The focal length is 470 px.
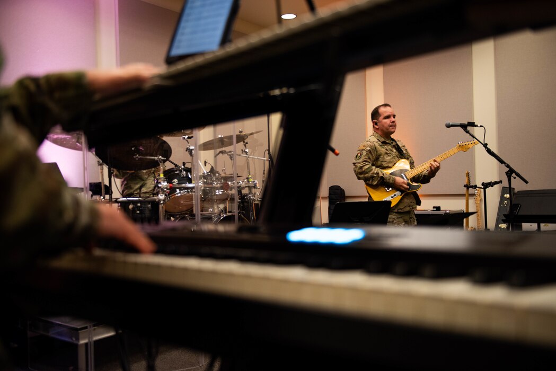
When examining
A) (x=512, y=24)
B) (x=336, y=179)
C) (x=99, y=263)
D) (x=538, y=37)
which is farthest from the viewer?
(x=336, y=179)

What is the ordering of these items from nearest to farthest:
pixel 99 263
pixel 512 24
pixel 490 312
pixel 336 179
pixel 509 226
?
pixel 490 312 < pixel 512 24 < pixel 99 263 < pixel 509 226 < pixel 336 179

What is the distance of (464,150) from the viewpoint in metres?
5.57

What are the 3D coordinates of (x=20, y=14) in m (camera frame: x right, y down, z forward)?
(-2.67, -1.78, 4.89)

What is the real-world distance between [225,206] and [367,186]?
143cm

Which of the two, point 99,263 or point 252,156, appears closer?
point 99,263

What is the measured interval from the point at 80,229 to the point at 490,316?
2.01 ft

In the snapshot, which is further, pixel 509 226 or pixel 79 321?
pixel 509 226

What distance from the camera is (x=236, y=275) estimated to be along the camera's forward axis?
2.49 ft

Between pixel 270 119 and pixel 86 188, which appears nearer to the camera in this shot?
pixel 86 188

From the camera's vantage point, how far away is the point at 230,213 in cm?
461

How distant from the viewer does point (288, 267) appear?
789 mm

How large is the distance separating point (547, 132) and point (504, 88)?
84cm

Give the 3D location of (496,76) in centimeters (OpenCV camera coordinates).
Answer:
(319, -160, 688)

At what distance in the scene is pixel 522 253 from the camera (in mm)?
695

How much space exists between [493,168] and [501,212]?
1124 mm

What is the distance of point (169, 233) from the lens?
1.23 meters

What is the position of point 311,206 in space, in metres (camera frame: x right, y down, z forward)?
(0.11, 0.07, 1.59)

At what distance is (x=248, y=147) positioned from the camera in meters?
5.41

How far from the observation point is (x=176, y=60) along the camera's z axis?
1.44 metres

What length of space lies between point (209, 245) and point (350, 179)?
7659 mm

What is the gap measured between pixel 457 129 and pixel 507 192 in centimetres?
150

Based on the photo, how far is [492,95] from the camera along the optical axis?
22.7 feet
